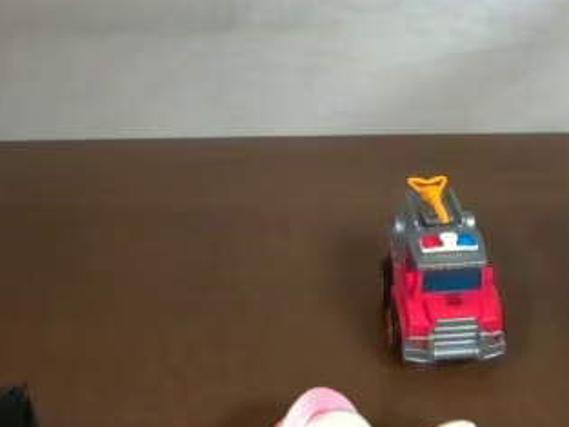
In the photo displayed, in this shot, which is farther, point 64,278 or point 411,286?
point 64,278

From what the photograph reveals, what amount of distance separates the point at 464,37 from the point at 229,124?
0.26 m

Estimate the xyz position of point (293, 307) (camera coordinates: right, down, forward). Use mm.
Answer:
(7, 62, 391)

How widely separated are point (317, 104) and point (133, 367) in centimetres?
35.5

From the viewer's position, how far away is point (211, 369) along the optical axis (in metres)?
0.35

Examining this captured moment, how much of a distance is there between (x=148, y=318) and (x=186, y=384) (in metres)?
0.07

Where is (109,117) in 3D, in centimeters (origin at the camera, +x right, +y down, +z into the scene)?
(-19.1, -10.7, 66.2)

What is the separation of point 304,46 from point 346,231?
221 mm

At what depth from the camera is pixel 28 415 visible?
9.7cm

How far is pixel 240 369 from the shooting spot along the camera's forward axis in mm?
346

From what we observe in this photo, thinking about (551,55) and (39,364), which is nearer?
(39,364)

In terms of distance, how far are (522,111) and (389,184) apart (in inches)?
7.02

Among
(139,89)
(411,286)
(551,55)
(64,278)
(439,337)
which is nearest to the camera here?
(439,337)

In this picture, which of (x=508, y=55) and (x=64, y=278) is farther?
(x=508, y=55)

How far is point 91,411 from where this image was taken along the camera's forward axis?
330 millimetres

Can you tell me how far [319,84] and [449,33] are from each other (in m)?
0.14

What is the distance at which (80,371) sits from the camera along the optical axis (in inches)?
14.10

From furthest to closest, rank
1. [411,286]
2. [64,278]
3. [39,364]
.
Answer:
[64,278], [39,364], [411,286]

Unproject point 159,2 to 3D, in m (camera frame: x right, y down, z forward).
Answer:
(-0.123, -0.209, 0.590)

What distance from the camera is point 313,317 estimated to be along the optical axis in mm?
380

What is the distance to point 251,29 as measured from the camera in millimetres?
589

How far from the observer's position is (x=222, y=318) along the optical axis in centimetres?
38.7

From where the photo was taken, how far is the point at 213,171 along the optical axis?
1.899ft
